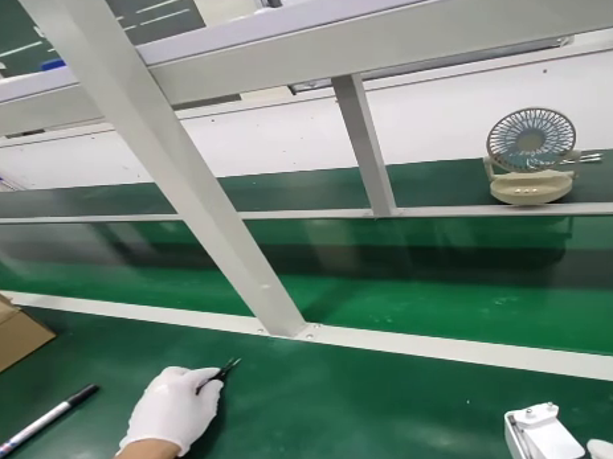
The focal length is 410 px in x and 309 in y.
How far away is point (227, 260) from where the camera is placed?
1.609 feet

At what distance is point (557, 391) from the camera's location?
375 mm

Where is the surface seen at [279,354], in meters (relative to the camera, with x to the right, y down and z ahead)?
(-0.036, 0.227, 0.551)

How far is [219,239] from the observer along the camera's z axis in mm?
472

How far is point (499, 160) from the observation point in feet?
2.64

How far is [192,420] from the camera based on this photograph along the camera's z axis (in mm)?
430

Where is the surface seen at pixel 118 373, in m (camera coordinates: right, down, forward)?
(-0.277, 0.286, 0.626)

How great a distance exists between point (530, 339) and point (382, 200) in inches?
19.76

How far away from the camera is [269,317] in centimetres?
54.5

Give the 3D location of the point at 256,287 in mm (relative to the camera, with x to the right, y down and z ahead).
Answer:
(-59, 96, 511)

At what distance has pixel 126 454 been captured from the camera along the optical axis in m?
0.39

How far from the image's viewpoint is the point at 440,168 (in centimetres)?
113.4

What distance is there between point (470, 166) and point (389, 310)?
2.260 ft

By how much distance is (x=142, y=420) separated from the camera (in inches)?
17.26
